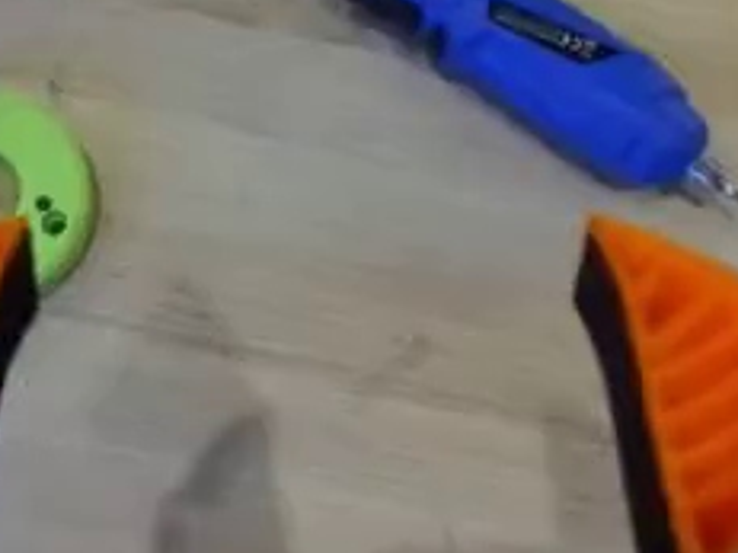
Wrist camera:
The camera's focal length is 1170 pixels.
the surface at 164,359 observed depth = 44.3 cm
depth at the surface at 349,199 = 46.3 cm
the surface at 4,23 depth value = 46.9 cm
